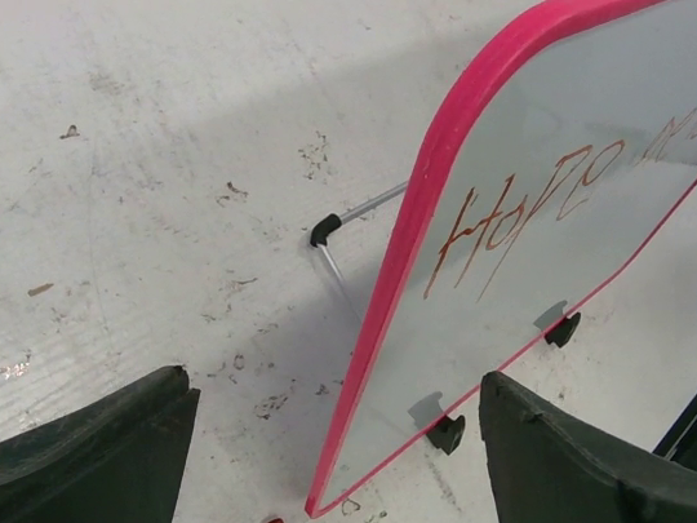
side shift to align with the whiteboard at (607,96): 7.2 centimeters to the right.
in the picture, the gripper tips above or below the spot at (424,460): Above.
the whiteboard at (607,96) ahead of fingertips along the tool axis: 5.7 centimeters.
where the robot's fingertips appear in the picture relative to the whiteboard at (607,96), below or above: Below.
